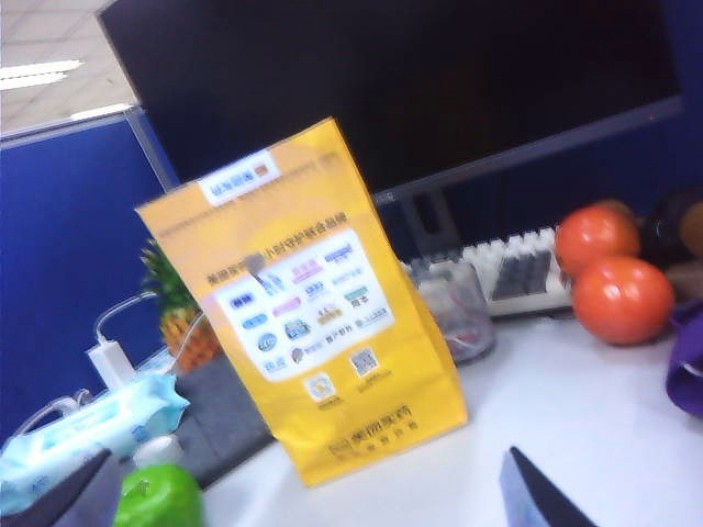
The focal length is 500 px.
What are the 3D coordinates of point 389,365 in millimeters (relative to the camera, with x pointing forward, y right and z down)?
(405, 26, 84)

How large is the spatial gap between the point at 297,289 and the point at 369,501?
175mm

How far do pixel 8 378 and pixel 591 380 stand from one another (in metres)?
0.76

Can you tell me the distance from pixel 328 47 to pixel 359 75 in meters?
0.05

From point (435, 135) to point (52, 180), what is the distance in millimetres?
650

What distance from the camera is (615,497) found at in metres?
0.31

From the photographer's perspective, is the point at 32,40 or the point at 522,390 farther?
the point at 32,40

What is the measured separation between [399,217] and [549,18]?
35.9cm

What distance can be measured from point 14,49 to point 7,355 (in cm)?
351.4

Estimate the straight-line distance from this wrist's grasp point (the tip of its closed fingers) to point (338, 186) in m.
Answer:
0.28

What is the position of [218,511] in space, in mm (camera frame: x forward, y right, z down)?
(456, -127, 226)

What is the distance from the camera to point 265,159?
1.149 ft

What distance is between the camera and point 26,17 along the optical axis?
3152 mm

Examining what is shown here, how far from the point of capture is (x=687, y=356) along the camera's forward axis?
0.34m

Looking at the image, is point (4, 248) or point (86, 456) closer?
point (86, 456)

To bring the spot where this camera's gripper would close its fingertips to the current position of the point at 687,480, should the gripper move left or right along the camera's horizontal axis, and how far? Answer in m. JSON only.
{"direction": "right", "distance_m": 0.205}

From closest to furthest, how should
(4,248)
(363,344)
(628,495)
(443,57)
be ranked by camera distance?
(628,495)
(363,344)
(443,57)
(4,248)

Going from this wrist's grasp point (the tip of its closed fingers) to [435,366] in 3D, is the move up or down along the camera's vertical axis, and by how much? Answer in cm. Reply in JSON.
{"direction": "down", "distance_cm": 4.8}

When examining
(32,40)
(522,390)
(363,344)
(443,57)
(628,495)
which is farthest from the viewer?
(32,40)

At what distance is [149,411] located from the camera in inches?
23.09

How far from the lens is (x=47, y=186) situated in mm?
818

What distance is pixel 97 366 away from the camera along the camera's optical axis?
0.79 meters

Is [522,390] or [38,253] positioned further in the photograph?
[38,253]

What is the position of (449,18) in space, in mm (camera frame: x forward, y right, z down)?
(496, 91, -241)

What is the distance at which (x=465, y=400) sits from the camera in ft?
1.51

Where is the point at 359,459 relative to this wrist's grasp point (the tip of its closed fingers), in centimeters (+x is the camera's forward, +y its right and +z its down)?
(33.2, 1.1, 13.2)

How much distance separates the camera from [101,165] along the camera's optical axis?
899 millimetres
